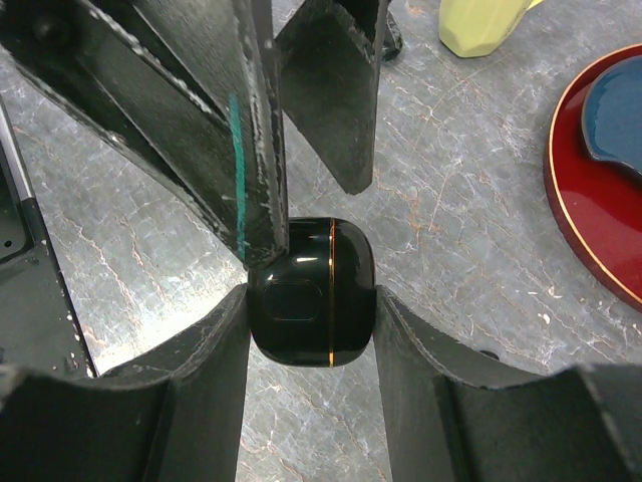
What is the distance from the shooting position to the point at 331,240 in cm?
13.0

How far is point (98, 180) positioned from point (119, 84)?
1.058ft

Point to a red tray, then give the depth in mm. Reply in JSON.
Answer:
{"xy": [592, 231], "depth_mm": 349}

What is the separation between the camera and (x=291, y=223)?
13.6 centimetres

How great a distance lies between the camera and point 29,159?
0.375 m

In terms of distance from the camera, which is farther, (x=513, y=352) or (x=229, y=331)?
(x=513, y=352)

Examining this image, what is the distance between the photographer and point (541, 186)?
14.53 inches

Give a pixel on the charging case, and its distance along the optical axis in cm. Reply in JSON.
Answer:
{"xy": [312, 291], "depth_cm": 12.8}

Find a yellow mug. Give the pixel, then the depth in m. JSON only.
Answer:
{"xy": [482, 24], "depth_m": 0.361}

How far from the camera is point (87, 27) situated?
84 mm

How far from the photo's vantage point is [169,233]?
0.352m

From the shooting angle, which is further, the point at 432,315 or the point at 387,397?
the point at 432,315

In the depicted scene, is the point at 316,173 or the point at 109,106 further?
the point at 316,173

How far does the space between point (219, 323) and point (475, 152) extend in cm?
34.6

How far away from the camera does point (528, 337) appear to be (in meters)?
0.326

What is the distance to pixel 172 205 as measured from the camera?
36.1cm

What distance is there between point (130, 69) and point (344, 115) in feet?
0.331

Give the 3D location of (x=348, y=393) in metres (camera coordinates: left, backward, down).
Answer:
(-0.023, -0.312, 0.121)

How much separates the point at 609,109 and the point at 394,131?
201 mm

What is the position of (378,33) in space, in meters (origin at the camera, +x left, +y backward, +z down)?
(-0.024, -0.156, -0.083)

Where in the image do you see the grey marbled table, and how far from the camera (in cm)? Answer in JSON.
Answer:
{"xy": [471, 252], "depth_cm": 34.8}
